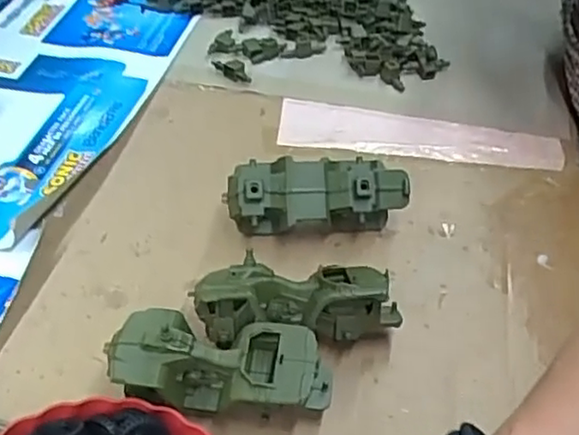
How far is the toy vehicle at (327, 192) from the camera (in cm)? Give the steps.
Edge pixels: (222, 198), (410, 189)
True size ≈ 20.1 cm
Apparent size = √((410 − 222)² + (198 − 189)²) = 188 px
Focal length ≈ 670 px
Distance from the camera = focal length × true size / apparent size = 670 × 20.1 / 188 = 71.6 cm
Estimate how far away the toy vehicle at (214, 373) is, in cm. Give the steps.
Edge pixels: (105, 352), (332, 379)
True size ≈ 19.7 cm
Apparent size = √((332 − 105)² + (379 − 352)²) = 229 px
Distance from the camera = focal length × true size / apparent size = 670 × 19.7 / 229 = 57.6 cm
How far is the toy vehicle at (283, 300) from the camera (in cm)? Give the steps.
Edge pixels: (193, 303), (388, 289)
True size ≈ 18.3 cm
Apparent size = √((388 − 193)² + (303 − 289)²) = 196 px
Distance from the camera = focal length × true size / apparent size = 670 × 18.3 / 196 = 62.6 cm
